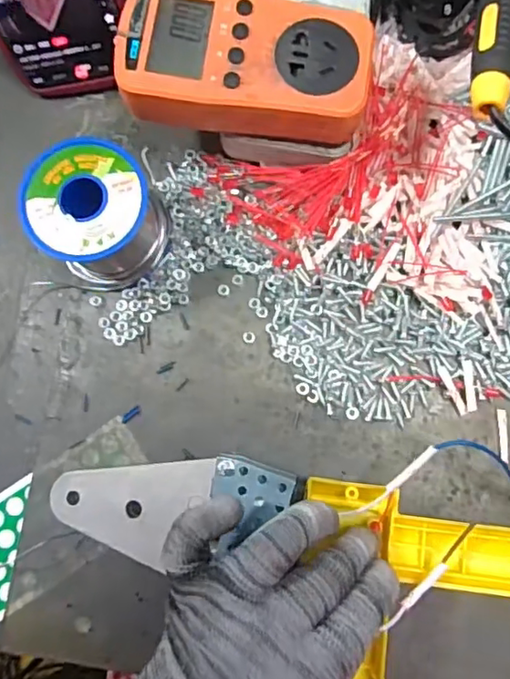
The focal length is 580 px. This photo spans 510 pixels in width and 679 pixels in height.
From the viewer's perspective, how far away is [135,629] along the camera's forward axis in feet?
1.077

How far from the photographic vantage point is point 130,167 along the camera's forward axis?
0.997 feet

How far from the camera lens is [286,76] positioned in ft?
0.954

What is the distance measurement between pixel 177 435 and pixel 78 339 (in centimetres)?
8.4

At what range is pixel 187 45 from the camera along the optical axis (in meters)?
0.295

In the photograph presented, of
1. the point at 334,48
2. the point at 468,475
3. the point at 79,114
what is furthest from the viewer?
the point at 79,114

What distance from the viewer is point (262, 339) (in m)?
0.345

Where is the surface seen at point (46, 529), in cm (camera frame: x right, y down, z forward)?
(-11.9, 10.9, 33.9)

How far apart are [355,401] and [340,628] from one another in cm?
12.3

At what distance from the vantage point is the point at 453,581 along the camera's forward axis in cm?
30.1

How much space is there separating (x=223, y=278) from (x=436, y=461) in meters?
0.164

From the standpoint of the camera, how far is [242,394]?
0.340 meters

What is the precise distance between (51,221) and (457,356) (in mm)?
234

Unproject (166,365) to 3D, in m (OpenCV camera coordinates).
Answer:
(-0.052, 0.015, 0.346)

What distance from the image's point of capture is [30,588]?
333 mm

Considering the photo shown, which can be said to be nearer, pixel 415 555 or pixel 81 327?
pixel 415 555

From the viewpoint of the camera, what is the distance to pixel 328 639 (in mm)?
246

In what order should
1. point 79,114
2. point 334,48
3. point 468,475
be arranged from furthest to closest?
point 79,114 → point 468,475 → point 334,48

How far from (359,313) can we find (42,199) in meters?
0.184

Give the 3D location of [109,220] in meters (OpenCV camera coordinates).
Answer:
(-0.074, -0.061, 0.299)

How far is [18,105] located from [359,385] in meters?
0.284

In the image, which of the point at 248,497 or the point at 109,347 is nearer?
the point at 248,497

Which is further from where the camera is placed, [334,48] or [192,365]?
[192,365]
